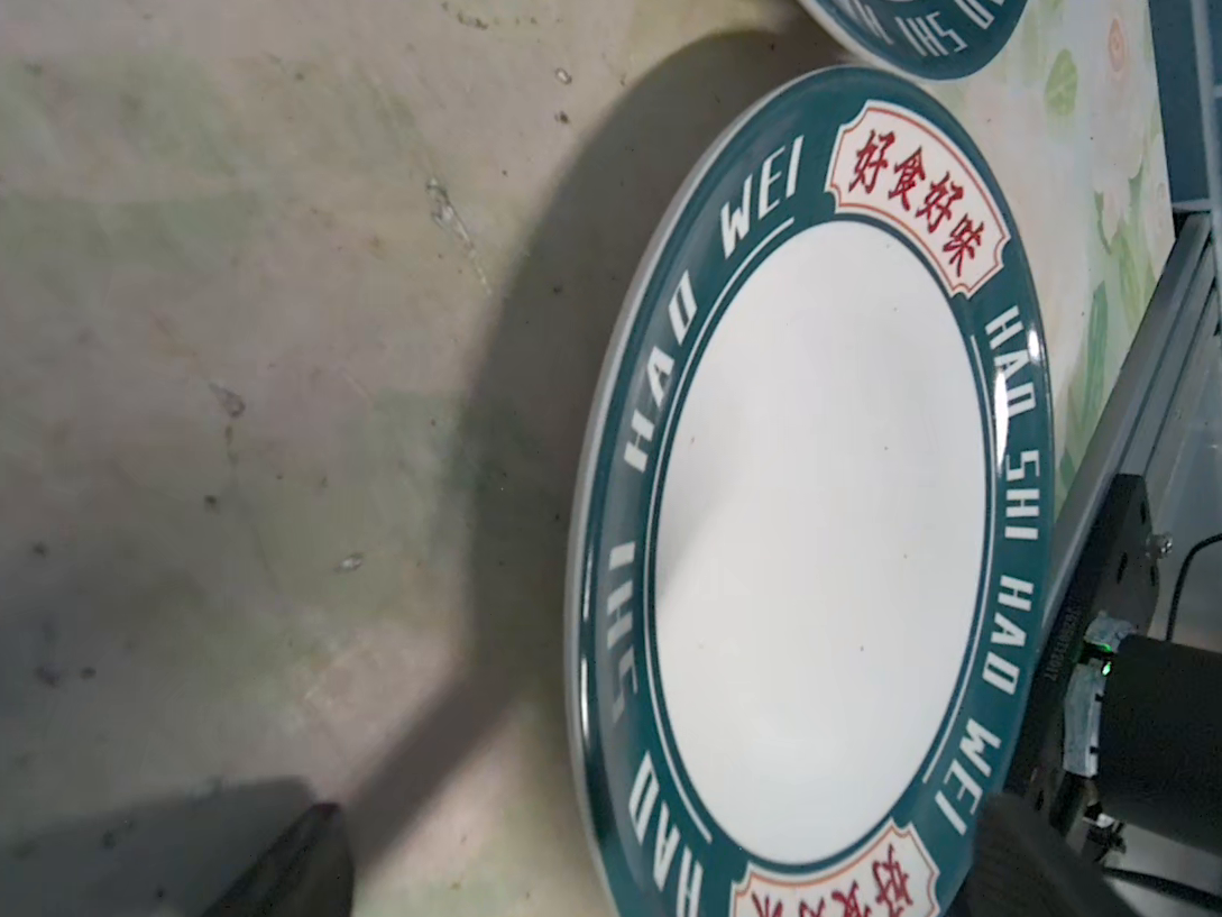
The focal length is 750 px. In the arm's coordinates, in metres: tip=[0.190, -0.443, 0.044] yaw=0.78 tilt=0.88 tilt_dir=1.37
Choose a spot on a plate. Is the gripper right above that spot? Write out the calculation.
Plate: at (818, 443)
Going straight down, the gripper lands at: (585, 795)
Gap right in the picture ~ 0.075 m
Gap up in the picture ~ 0.040 m
Picture right, in the arm's axes = (cos(yaw), sin(yaw)) = (cos(0.78), sin(0.78)) = (0.711, 0.703)
Picture up, in the arm's axes = (-sin(yaw), cos(yaw)) = (-0.703, 0.711)
Move = gap right * picture right + gap up * picture up = 0.075 * (0.711, 0.703) + 0.040 * (-0.703, 0.711) = (0.025, 0.081) m
Target = tip + move = (0.190, -0.443) + (0.025, 0.081) = (0.215, -0.362) m
Distance to move = sqrt(0.025**2 + 0.081**2) = 0.085 m
Lined up (within 0.02 m)? 0.085 >= 0.02, so no
